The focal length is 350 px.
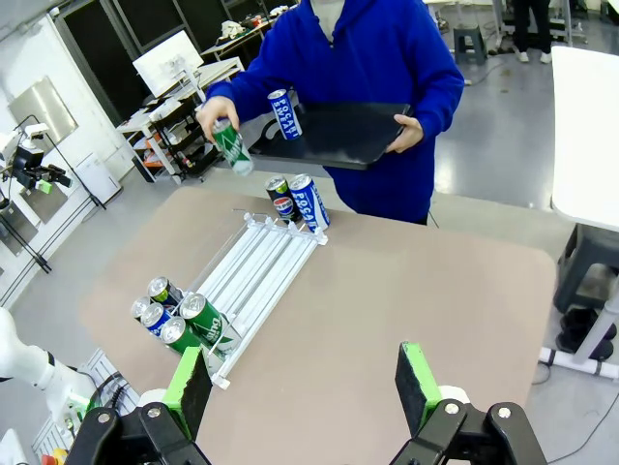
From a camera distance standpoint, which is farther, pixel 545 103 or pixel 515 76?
pixel 515 76

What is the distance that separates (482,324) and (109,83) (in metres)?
4.78

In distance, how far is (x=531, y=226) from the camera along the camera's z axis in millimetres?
1639

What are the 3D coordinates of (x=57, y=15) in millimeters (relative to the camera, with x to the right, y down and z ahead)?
(-3065, -2735, 2801)

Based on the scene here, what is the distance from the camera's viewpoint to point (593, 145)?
2.273 ft

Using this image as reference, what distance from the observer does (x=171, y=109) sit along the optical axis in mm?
2877

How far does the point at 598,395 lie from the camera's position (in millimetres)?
965

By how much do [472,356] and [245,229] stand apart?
623 millimetres

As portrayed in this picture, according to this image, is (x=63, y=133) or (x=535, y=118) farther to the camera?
(x=63, y=133)

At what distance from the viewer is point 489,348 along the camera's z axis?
0.48 m

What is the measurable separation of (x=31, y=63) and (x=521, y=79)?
5315mm

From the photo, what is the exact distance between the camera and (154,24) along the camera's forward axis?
12.674ft

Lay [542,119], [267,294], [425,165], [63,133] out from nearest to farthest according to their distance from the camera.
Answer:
[267,294], [425,165], [542,119], [63,133]

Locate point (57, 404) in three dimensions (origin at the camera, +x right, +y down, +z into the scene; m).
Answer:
(-0.721, 0.462, 0.742)

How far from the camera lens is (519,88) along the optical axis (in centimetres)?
258.7

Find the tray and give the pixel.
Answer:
(334, 138)

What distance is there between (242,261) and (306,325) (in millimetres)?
254

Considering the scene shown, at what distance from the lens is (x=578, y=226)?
116.0cm
